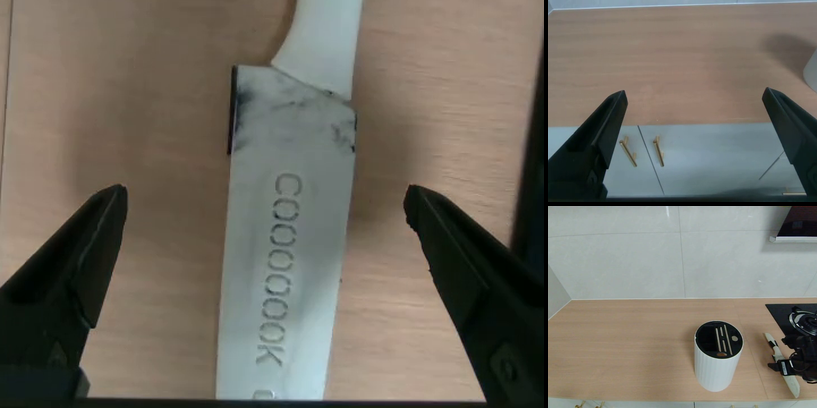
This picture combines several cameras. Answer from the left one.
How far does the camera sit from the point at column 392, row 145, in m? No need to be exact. around 0.16 m
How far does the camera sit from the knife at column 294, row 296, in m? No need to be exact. around 0.14 m
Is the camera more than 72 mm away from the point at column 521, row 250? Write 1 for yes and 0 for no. 1
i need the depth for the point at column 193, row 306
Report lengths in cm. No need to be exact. around 15 cm
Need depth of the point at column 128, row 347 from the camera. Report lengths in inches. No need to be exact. around 6 in
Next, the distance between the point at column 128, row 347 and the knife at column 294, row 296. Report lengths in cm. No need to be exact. around 7 cm
